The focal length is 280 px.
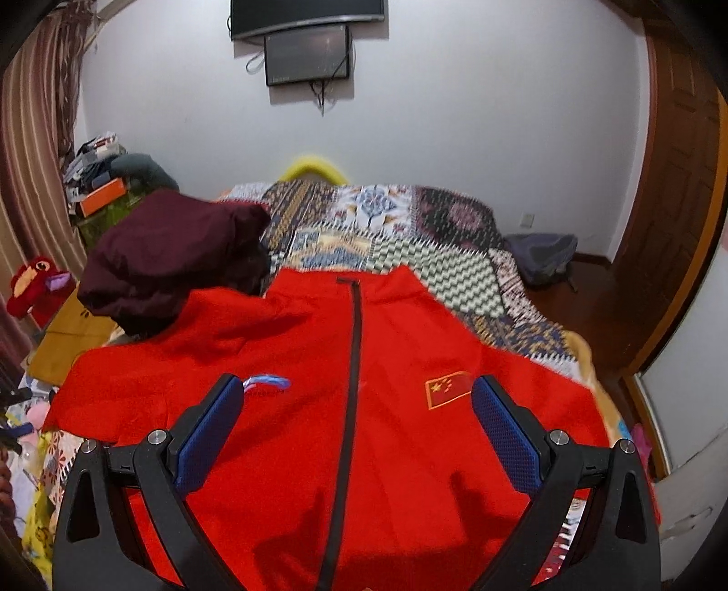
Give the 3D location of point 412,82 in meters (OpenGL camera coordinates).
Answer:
(0.249, 0.983, -0.961)

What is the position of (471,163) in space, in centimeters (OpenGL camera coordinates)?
(57.2, 69.1, -119.7)

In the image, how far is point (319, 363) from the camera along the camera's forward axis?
0.972 ft

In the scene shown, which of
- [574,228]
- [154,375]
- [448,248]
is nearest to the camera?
[154,375]

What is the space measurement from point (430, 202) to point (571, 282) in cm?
124.0

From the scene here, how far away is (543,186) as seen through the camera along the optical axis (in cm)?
120.8

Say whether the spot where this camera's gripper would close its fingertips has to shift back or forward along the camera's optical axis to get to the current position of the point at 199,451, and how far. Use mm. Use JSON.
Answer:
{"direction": "back", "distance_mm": 61}

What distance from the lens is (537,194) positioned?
124.8 cm

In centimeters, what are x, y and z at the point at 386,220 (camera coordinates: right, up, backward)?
(6.7, 18.0, -60.3)

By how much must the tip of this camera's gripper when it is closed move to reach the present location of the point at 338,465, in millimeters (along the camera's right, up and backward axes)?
(-16, -99, -76)

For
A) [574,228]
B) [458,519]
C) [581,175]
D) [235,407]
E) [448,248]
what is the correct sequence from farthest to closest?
[574,228], [581,175], [448,248], [458,519], [235,407]

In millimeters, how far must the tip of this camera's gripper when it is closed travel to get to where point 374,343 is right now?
199

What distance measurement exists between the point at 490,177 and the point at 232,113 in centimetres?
134.9

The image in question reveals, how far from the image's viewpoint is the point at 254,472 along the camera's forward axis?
195 mm

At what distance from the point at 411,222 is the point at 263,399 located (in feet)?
1.613

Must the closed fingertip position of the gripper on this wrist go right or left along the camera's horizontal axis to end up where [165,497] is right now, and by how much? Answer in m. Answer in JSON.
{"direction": "left", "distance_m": 0.046}

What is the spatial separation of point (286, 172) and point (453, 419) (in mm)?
1372

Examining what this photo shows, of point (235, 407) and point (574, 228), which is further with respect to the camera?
point (574, 228)

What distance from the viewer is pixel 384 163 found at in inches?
49.04

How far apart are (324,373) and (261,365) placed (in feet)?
0.226

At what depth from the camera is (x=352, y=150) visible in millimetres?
1209

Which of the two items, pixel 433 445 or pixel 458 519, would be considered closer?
pixel 458 519

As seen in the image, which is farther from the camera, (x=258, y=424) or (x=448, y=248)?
(x=448, y=248)

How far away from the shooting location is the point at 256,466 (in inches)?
7.82

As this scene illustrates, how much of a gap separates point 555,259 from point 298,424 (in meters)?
1.427

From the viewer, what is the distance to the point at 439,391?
259mm

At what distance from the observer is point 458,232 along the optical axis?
605mm
